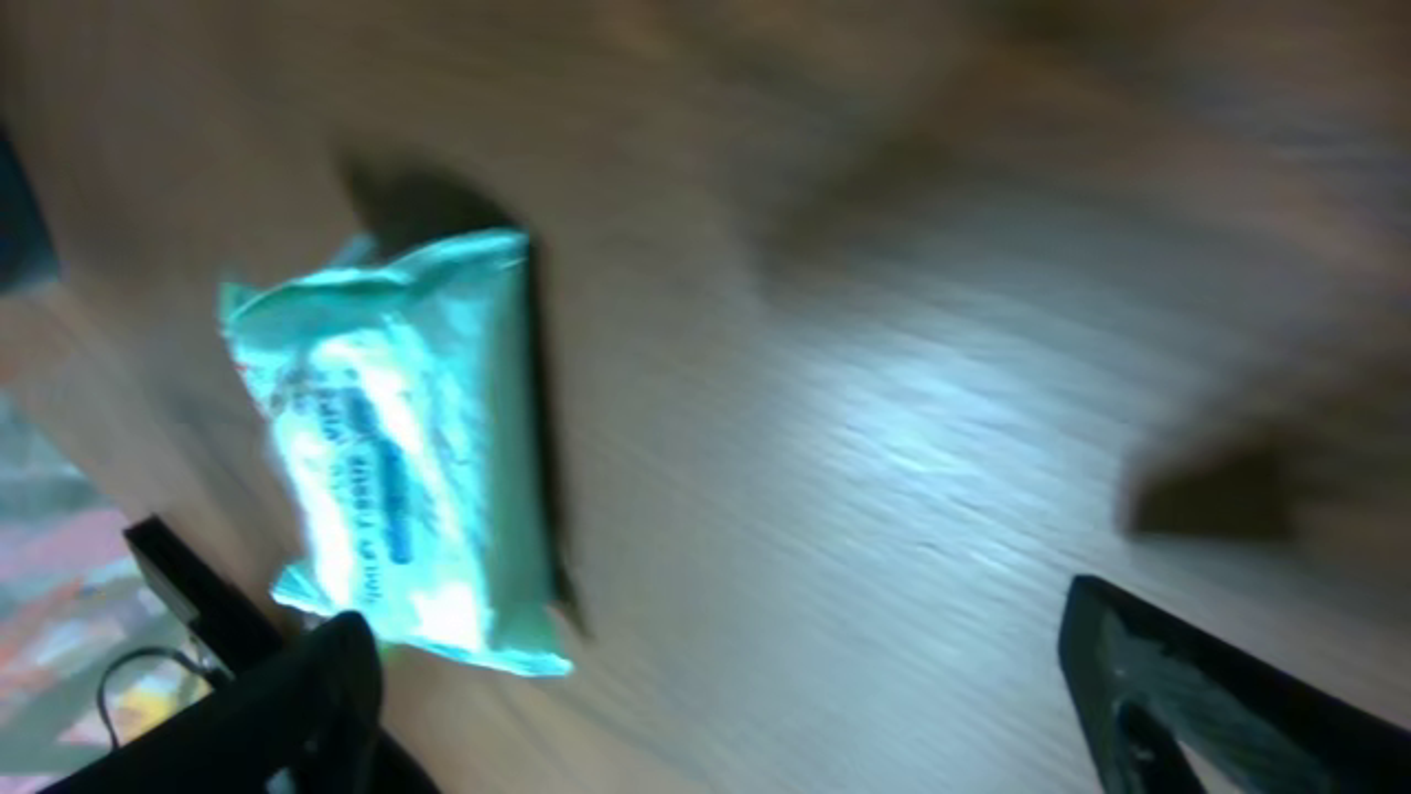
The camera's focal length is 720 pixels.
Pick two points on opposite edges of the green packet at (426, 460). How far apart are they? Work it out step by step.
Actual size ~ 5.6 cm
Edges: (286, 475), (534, 450)
Apparent size = sqrt((534 - 286)**2 + (475 - 450)**2) = 249 px
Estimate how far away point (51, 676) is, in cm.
78.1
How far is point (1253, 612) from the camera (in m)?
0.096
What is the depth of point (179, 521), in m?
0.454
